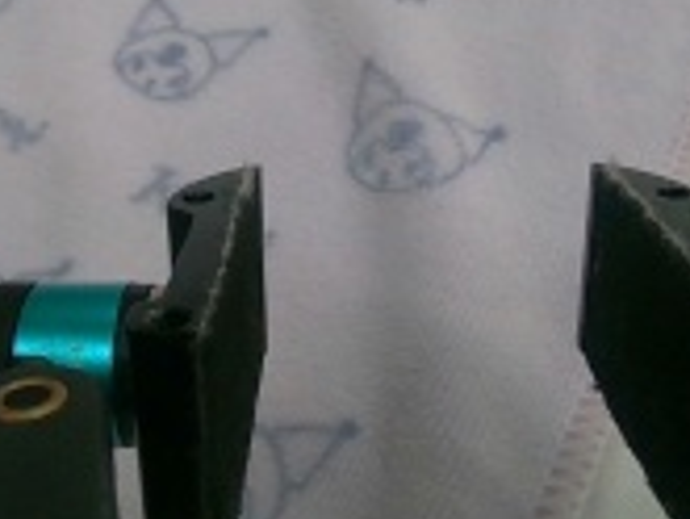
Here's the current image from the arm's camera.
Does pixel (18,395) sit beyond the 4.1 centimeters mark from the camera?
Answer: Yes.
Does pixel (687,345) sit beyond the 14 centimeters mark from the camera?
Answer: No.
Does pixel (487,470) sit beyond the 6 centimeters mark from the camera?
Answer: Yes.
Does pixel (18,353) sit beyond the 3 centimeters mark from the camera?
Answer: Yes.
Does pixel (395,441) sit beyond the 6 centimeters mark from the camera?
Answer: Yes.
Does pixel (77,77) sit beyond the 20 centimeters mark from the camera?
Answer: No.
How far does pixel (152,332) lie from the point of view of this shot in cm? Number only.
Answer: 7.1
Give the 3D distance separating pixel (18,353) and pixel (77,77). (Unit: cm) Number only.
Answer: 10.7
